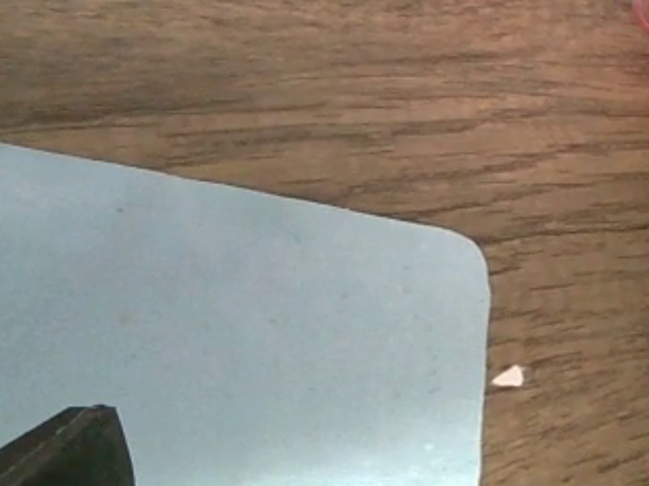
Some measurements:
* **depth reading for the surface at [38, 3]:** 0.176m
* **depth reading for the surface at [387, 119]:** 0.197m
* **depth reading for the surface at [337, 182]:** 0.190m
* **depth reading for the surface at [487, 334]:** 0.194m
